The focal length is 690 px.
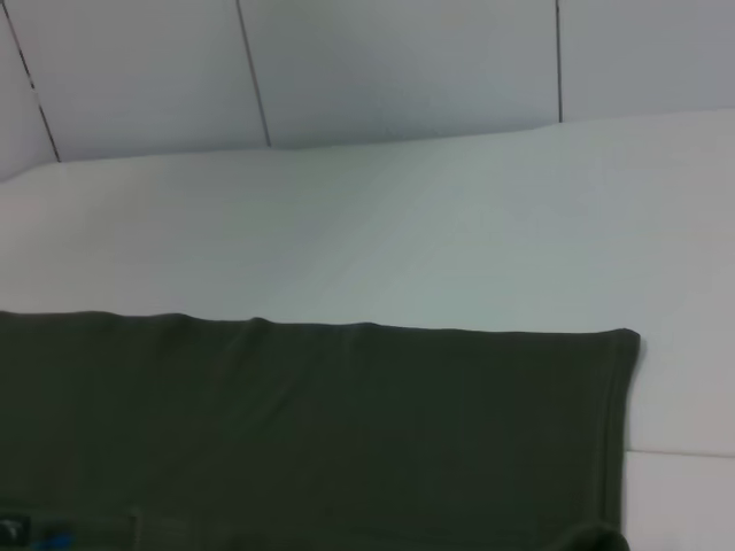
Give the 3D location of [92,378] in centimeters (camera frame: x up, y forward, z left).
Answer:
(-6.7, 47.4, 19.0)

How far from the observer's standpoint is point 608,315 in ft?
1.466

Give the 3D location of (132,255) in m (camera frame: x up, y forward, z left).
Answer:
(0.023, 0.685, 0.237)

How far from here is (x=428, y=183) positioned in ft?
2.461

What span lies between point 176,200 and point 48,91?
1.291 ft

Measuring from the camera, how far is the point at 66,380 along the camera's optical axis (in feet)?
1.563

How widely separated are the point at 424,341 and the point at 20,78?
89.4cm

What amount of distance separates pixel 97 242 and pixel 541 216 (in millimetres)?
455

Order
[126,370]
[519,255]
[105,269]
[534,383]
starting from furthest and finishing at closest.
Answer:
[105,269] > [519,255] > [126,370] > [534,383]

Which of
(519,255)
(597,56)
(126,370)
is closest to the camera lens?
(126,370)

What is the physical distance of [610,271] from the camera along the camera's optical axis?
0.502 meters

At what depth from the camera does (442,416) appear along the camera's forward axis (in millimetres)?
377

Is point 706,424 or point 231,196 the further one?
point 231,196

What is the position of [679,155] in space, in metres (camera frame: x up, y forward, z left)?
(0.124, 0.708, -0.308)

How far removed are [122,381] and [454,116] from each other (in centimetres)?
56.5

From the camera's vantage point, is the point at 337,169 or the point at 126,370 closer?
the point at 126,370

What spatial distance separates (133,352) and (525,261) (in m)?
0.299

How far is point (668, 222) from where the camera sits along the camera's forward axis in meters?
0.566

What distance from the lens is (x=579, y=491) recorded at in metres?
0.313

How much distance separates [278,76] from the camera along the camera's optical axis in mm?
927

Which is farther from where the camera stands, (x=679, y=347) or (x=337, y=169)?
(x=337, y=169)

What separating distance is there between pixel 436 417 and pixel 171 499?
0.142 m

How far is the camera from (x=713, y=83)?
0.795 meters
